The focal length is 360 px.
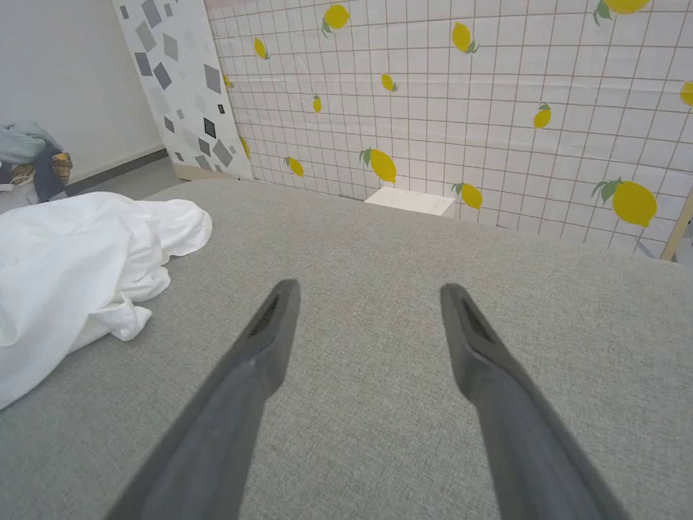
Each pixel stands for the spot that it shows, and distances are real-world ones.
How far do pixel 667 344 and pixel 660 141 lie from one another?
1.923 ft

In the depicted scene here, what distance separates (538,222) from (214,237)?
731 millimetres

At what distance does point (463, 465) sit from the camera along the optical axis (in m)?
0.186

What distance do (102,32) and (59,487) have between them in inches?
81.58

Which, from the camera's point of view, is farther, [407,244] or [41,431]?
[407,244]

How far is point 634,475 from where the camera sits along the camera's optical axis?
17.1 centimetres

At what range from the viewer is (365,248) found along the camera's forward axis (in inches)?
14.40

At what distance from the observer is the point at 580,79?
64.0cm

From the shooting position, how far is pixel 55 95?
155.7 cm

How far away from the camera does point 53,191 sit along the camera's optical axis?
1272mm

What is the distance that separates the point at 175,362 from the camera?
0.273 metres

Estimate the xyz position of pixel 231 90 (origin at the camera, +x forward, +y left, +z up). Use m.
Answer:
(1.182, 0.378, 0.560)

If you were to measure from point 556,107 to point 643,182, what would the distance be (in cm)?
22.1

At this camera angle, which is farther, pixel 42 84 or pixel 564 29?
pixel 42 84

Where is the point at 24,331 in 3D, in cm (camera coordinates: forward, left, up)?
(24.9, 22.5, -5.0)

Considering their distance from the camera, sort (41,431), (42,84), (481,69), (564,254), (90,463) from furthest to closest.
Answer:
(42,84)
(481,69)
(564,254)
(41,431)
(90,463)

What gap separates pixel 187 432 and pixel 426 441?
160 mm

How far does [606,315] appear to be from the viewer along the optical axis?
258 millimetres

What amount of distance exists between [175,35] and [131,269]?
3.993ft

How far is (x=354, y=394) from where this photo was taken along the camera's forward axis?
0.227 metres

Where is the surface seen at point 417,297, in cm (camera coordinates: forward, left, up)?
(29.5, -6.0, -3.1)

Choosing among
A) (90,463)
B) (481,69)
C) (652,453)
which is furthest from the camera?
(481,69)

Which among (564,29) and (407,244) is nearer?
(407,244)
